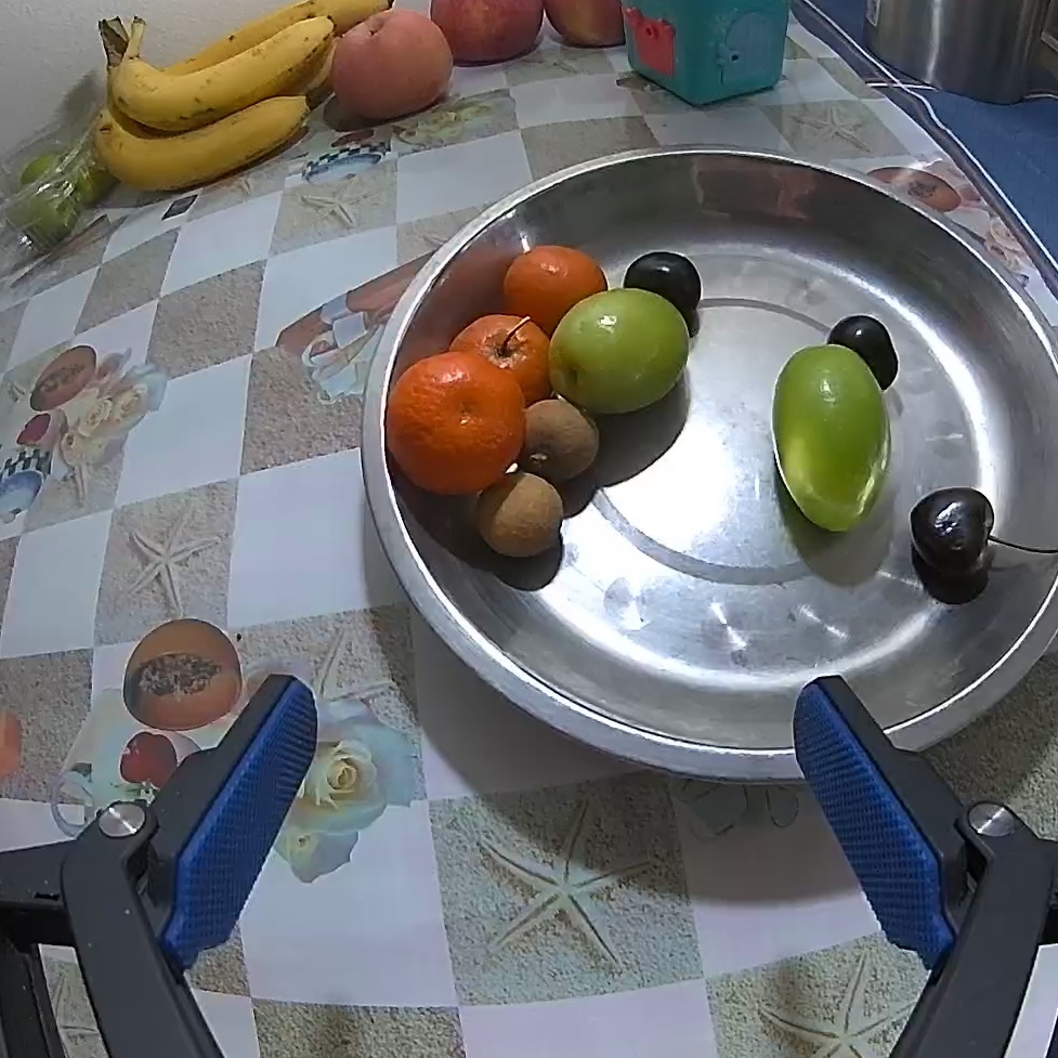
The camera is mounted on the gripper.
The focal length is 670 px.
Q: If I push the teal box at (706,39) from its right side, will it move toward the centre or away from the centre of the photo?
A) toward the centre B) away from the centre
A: A
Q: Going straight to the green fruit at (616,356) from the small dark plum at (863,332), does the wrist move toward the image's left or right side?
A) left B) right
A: A
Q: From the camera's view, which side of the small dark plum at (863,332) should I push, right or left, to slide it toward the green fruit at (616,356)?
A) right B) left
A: A
